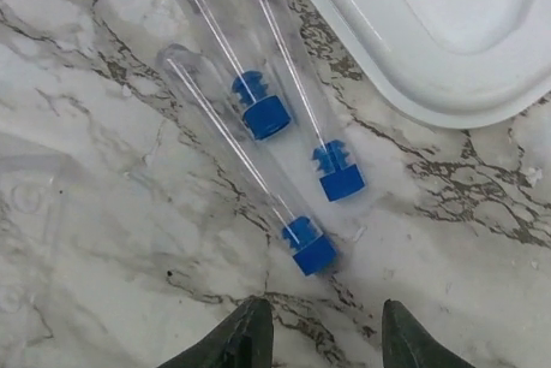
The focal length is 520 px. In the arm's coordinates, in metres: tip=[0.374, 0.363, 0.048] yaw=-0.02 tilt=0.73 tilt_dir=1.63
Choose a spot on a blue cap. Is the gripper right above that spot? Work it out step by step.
Blue cap: at (342, 182)
Spot straight below the gripper: (334, 287)
Error right in the image ~ 0.004 m
Error up in the image ~ 0.036 m
Image right, in the arm's axes = (cos(yaw), sin(yaw)) = (cos(-0.02), sin(-0.02)) = (1.000, -0.020)
Image up, in the arm's axes = (-sin(yaw), cos(yaw)) = (0.020, 1.000)
Move = error right * image right + error up * image up = 0.004 * (1.000, -0.020) + 0.036 * (0.020, 1.000) = (0.005, 0.036) m
New position = tip + move = (0.374, 0.363) + (0.005, 0.036) = (0.379, 0.399) m
Length of the move = sqrt(0.005**2 + 0.036**2) = 0.036 m
Lined up (within 0.02 m)? 0.036 >= 0.02, so no
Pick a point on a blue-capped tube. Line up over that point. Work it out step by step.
Blue-capped tube: at (193, 79)
Spot straight below the gripper: (334, 287)
Error right in the image ~ -0.044 m
Error up in the image ~ 0.069 m
Image right, in the arm's axes = (cos(yaw), sin(yaw)) = (cos(-0.02), sin(-0.02)) = (1.000, -0.020)
Image up, in the arm's axes = (-sin(yaw), cos(yaw)) = (0.020, 1.000)
Move = error right * image right + error up * image up = -0.044 * (1.000, -0.020) + 0.069 * (0.020, 1.000) = (-0.043, 0.070) m
New position = tip + move = (0.374, 0.363) + (-0.043, 0.070) = (0.331, 0.433) m
Length of the move = sqrt((-0.043)**2 + 0.070**2) = 0.082 m
Lined up already (within 0.02 m)? 0.082 >= 0.02, so no
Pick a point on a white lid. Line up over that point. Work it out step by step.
White lid: at (469, 28)
Spot straight below the gripper: (334, 287)
Error right in the image ~ 0.041 m
Error up in the image ~ 0.080 m
Image right, in the arm's axes = (cos(yaw), sin(yaw)) = (cos(-0.02), sin(-0.02)) = (1.000, -0.020)
Image up, in the arm's axes = (-sin(yaw), cos(yaw)) = (0.020, 1.000)
Move = error right * image right + error up * image up = 0.041 * (1.000, -0.020) + 0.080 * (0.020, 1.000) = (0.043, 0.079) m
New position = tip + move = (0.374, 0.363) + (0.043, 0.079) = (0.417, 0.442) m
Length of the move = sqrt(0.043**2 + 0.079**2) = 0.090 m
Lined up already (within 0.02 m)? 0.090 >= 0.02, so no
